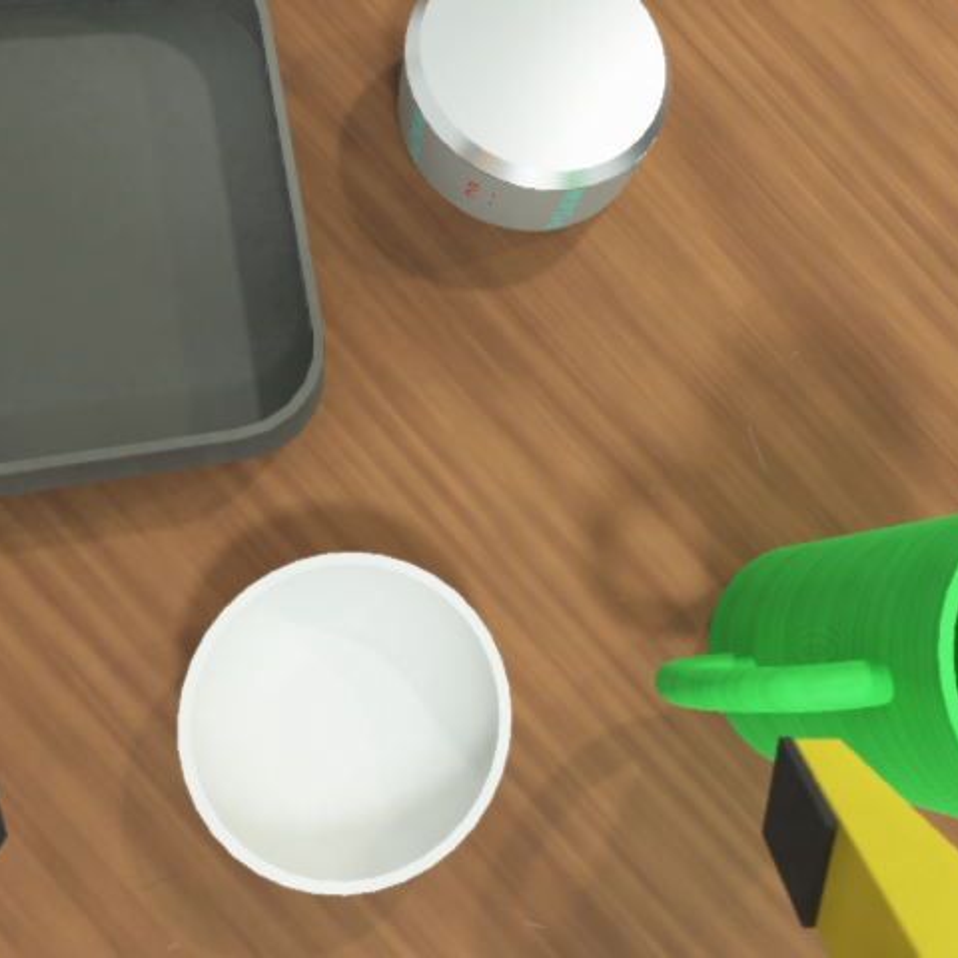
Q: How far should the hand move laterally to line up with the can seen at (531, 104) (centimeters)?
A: Close to 3.2 centimeters to the right.
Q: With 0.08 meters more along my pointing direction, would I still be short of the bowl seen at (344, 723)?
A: Yes.
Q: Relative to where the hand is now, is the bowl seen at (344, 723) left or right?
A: For the bowl seen at (344, 723), it's left.
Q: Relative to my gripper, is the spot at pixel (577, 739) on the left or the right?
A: Right, no doubt.
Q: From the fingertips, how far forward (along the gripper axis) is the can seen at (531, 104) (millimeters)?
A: 193 millimeters ahead.
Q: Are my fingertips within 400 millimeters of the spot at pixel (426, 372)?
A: Yes.
